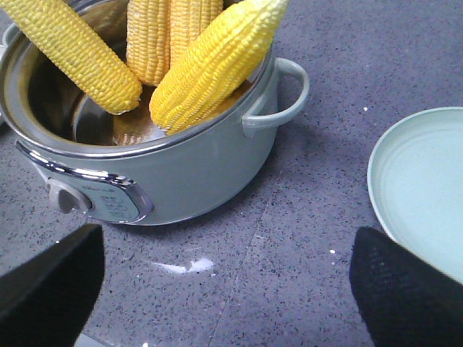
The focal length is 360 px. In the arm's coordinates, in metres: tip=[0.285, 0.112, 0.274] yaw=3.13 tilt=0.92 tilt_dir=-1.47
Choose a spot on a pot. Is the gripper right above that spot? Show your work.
Pot: at (171, 178)
Going straight down, the gripper lands at: (258, 329)
Offset right in the image ≈ -0.058 m
Offset up in the image ≈ 0.091 m
Image right, in the arm's axes = (cos(yaw), sin(yaw)) = (cos(3.13), sin(3.13)) = (-1.000, 0.012)
Image up, in the arm's axes = (-sin(yaw), cos(yaw)) = (-0.012, -1.000)
Move = offset right · image right + offset up · image up = -0.058 · (-1.000, 0.012) + 0.091 · (-0.012, -1.000) = (0.057, -0.092) m
New position = tip + move = (0.285, 0.112) + (0.057, -0.092) = (0.342, 0.020) m
Distance to move = √(0.057² + (-0.092)²) = 0.108 m
Lined up (within 0.02 m)? 0.108 ≥ 0.02, so no
